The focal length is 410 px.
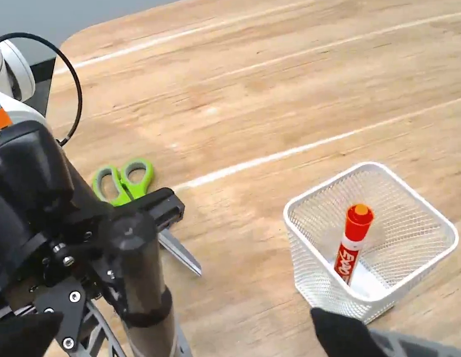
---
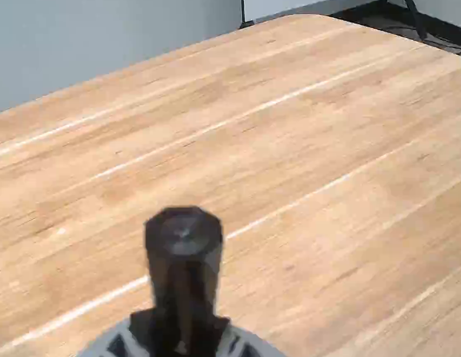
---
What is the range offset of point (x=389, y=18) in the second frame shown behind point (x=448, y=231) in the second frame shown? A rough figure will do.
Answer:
93 inches.
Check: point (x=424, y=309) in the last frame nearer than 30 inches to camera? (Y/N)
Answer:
Y.
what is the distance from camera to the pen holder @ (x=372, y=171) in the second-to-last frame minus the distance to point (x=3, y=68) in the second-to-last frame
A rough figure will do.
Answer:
3 inches.
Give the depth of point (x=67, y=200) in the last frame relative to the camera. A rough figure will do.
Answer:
20 inches.
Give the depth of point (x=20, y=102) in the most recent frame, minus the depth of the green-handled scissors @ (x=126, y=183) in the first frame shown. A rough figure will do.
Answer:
54 inches.
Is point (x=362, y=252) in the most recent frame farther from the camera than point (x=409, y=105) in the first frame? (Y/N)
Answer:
N.
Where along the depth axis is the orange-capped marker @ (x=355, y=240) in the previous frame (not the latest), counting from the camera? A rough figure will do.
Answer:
12 inches.
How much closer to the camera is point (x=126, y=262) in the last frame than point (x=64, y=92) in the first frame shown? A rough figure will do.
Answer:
9 inches.
